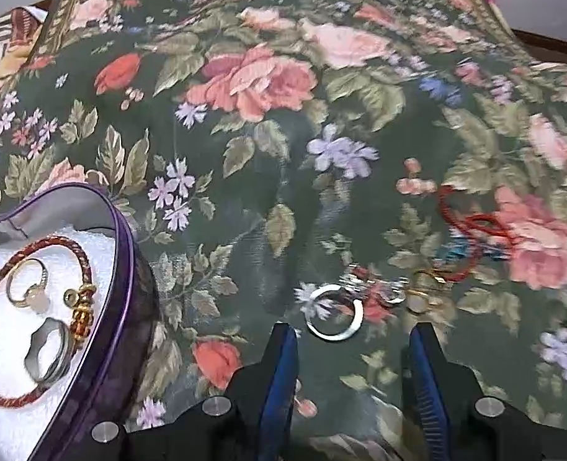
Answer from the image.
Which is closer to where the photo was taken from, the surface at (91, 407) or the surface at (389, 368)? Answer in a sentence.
Checking the surface at (91, 407) against the surface at (389, 368), the one with less depth is the surface at (91, 407).

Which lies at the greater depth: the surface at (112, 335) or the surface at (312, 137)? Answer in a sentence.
Between the surface at (112, 335) and the surface at (312, 137), the greater distance from the camera belongs to the surface at (312, 137).

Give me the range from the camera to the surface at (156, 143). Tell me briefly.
The depth of the surface at (156, 143) is 16.2 centimeters.

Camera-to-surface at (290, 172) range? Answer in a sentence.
The surface at (290, 172) appears at a camera distance of 15.3 centimeters.

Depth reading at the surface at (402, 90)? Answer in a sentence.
The z-distance from the camera to the surface at (402, 90) is 17.3 centimeters.

